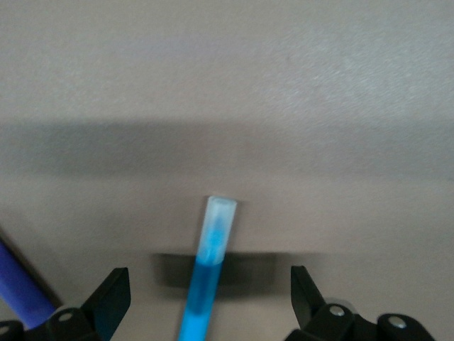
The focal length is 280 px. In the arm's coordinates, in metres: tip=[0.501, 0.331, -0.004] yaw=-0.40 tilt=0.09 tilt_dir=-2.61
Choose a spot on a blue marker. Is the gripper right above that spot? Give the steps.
Blue marker: pixel (220, 212)
Where the gripper would land: (210, 271)
Error right in the image ≈ 0.007 m
Error up in the image ≈ 0.040 m
Image right, in the arm's axes = (cos(yaw), sin(yaw)) = (cos(-0.40), sin(-0.40)) = (0.921, -0.389)
Image up, in the arm's axes = (-sin(yaw), cos(yaw)) = (0.389, 0.921)
Move = error right * image right + error up * image up = 0.007 * (0.921, -0.389) + 0.040 * (0.389, 0.921) = (0.022, 0.034) m
Target = tip + move = (0.501, 0.331) + (0.022, 0.034) = (0.523, 0.365) m
Length of the move = sqrt(0.022^2 + 0.034^2) = 0.040 m
Lined up (within 0.02 m)? 0.040 >= 0.02, so no
